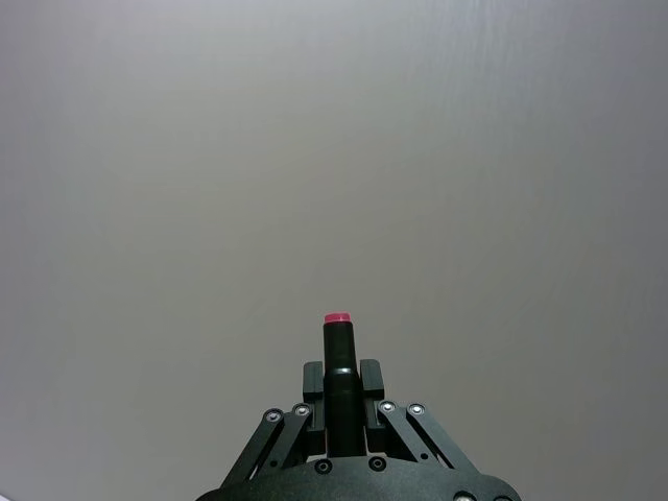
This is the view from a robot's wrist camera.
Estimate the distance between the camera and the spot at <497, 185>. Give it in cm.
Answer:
roughly 30.4 cm
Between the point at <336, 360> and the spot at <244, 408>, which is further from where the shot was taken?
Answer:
the spot at <244, 408>
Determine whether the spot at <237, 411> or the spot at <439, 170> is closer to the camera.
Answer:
the spot at <439, 170>
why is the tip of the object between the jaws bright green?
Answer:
the tip isn't green, it's pinkish red.
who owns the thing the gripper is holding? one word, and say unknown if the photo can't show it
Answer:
unknown
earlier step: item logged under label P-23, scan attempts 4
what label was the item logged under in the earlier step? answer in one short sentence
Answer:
it was logged under label P-23.
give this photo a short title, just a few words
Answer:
gripper over a plain surface
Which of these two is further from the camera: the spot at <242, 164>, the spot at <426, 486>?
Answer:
the spot at <242, 164>
